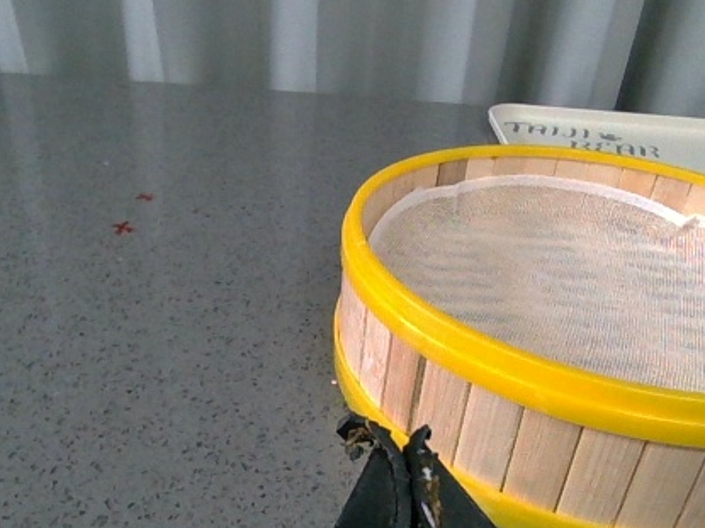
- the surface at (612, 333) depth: 0.287 meters.
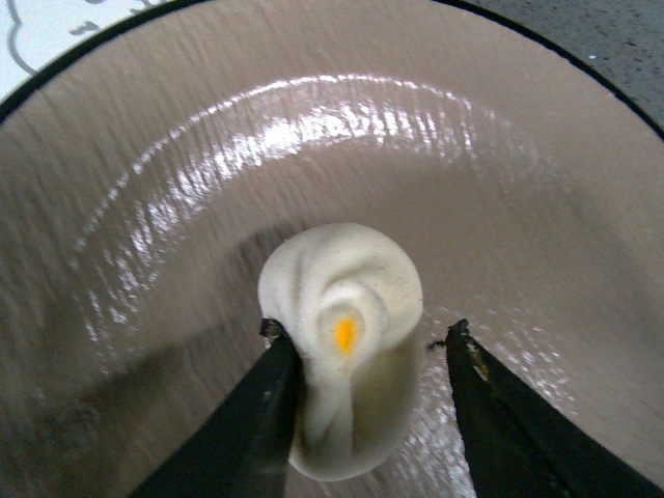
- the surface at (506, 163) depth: 0.136 meters.
